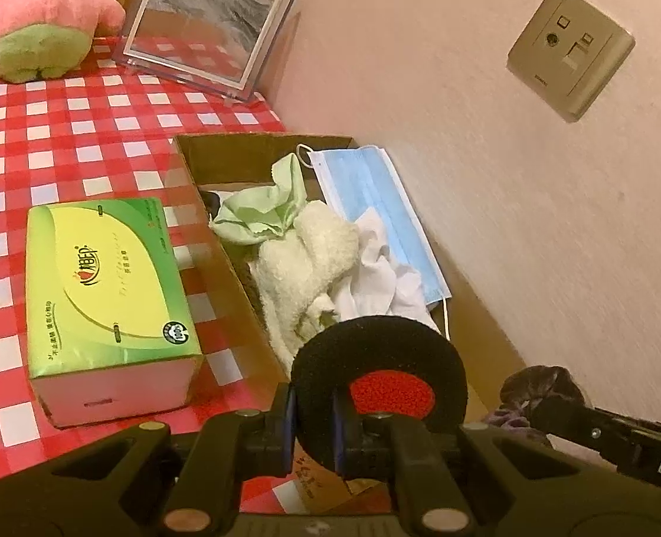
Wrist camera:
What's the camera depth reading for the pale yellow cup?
can't see any pale yellow cup
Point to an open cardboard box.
<210, 150>
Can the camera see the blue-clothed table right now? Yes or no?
no
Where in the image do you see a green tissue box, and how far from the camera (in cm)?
<104, 292>, 22.1 centimeters
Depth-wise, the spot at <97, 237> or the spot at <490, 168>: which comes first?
the spot at <97, 237>
